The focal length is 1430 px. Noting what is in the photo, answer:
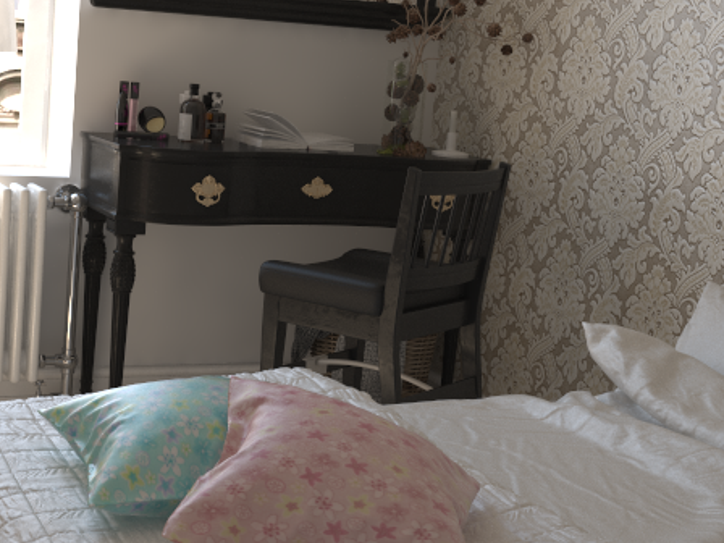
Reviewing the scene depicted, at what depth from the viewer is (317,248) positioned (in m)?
4.26

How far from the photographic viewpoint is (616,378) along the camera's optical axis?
267 cm

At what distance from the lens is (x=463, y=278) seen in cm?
344

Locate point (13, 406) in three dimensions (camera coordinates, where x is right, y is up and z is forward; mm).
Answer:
(-557, -216, 2254)

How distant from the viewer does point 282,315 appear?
341 centimetres

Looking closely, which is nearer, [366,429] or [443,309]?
[366,429]

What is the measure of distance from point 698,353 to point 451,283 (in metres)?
0.76

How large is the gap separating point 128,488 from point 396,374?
153cm

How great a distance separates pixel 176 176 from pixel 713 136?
1.29 metres

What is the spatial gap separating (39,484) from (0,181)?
6.62 feet

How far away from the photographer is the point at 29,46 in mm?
3991

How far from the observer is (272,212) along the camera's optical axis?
3.75 metres

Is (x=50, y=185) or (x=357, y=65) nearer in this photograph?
(x=50, y=185)

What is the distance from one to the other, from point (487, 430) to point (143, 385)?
737 millimetres

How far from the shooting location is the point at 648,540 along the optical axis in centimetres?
200

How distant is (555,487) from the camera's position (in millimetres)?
2201

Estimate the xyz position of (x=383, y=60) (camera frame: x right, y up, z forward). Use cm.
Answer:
(6, 63, 425)

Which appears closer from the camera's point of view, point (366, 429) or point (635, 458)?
point (366, 429)

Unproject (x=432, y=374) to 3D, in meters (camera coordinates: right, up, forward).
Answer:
(0.21, -0.31, 4.32)

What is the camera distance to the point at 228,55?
13.2 ft

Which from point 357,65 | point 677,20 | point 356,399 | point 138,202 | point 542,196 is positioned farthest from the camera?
point 357,65

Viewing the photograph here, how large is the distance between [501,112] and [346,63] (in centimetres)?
50

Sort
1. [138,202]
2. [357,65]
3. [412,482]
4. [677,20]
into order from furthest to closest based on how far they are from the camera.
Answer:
[357,65]
[138,202]
[677,20]
[412,482]
